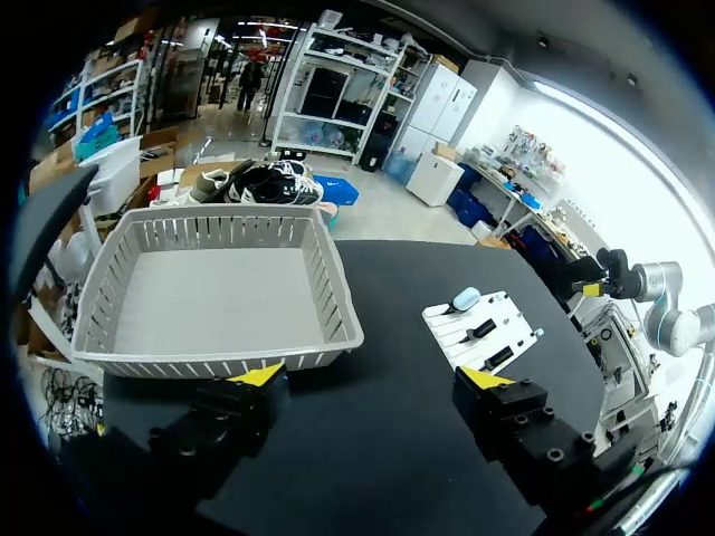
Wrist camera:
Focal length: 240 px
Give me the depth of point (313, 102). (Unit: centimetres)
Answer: 212.2 cm
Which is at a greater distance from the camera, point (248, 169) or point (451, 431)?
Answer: Point (248, 169)
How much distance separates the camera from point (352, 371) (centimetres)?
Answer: 28.2 cm
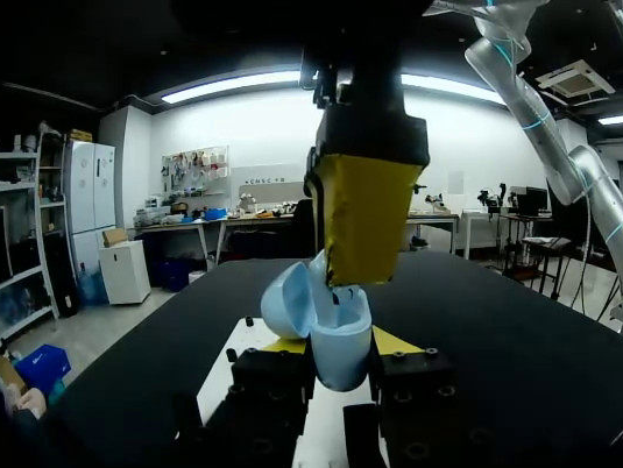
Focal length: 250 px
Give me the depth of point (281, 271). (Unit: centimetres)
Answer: 57.9 cm
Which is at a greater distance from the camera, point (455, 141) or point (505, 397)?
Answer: Point (455, 141)
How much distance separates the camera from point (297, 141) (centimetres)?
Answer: 300.2 cm
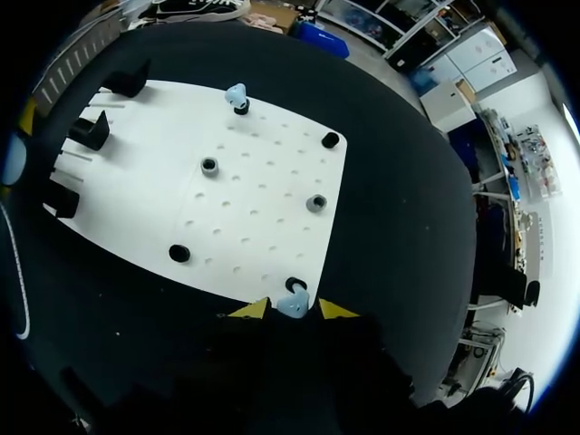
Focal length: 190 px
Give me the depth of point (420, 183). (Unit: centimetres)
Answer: 20.8 cm
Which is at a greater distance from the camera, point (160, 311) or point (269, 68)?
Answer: Point (269, 68)
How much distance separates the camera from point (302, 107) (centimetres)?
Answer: 16.2 cm
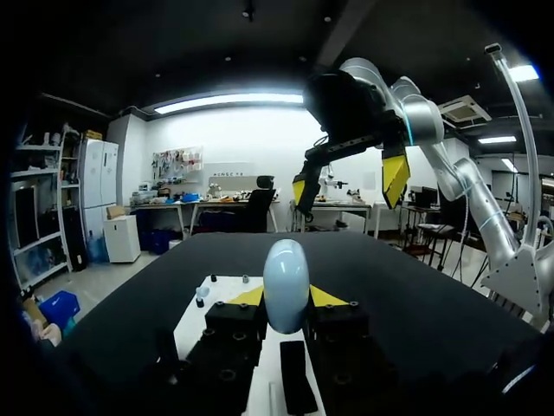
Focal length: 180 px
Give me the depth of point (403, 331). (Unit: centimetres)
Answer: 17.2 cm
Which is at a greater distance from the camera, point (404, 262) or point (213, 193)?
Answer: Point (213, 193)
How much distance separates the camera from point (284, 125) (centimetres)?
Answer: 293.6 cm
